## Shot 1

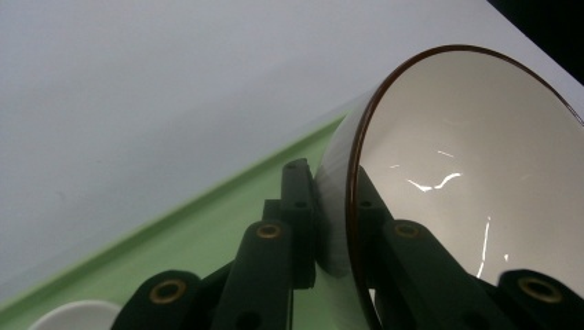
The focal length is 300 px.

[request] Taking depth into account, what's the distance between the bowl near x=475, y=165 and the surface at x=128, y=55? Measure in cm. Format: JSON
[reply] {"value_cm": 20.0}
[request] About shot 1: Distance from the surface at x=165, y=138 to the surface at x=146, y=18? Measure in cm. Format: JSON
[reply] {"value_cm": 9.2}
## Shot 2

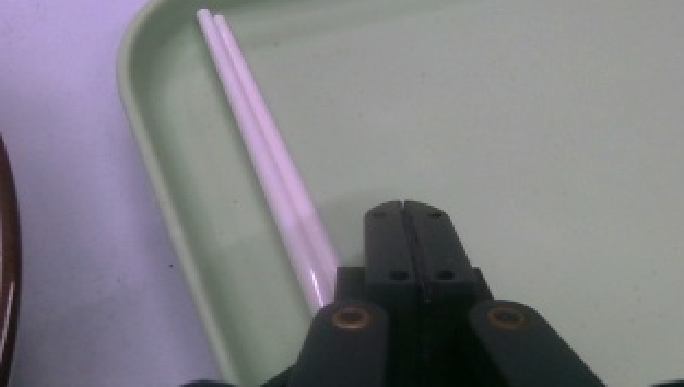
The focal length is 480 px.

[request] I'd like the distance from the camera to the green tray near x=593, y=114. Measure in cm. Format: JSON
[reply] {"value_cm": 14.6}
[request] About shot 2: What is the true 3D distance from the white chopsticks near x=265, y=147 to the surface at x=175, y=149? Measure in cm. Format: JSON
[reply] {"value_cm": 2.1}
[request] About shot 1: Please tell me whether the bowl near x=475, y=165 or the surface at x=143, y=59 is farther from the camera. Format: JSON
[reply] {"value": "surface at x=143, y=59"}
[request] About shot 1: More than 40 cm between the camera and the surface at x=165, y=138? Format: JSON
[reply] {"value": false}
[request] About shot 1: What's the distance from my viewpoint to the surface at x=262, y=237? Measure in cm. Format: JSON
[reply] {"value_cm": 6.7}
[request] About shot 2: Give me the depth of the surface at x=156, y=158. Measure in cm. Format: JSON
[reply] {"value_cm": 10.5}
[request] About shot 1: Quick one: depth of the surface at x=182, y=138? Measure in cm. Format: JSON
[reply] {"value_cm": 17.1}
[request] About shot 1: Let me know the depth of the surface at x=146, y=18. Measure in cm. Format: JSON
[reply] {"value_cm": 19.8}
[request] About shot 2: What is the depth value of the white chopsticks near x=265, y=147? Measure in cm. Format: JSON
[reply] {"value_cm": 11.9}
